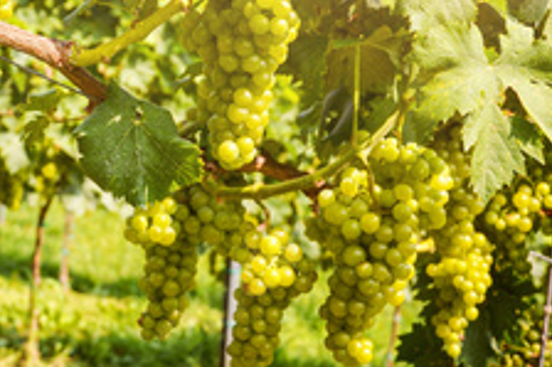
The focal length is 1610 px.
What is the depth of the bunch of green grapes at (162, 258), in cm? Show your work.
Opposite edges: (152, 203), (170, 332)
Actual size ~ 10.2 cm
Size in pixels = sqrt((170 - 152)**2 + (332 - 203)**2) = 130 px
Depth = focal length * actual size / size in pixels = 1610 * 10.2 / 130 = 126.3 cm
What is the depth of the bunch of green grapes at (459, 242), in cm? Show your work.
Opposite edges: (456, 151), (455, 358)
Actual size ~ 17.1 cm
Size in pixels = sqrt((456 - 455)**2 + (358 - 151)**2) = 207 px
Depth = focal length * actual size / size in pixels = 1610 * 17.1 / 207 = 133.0 cm
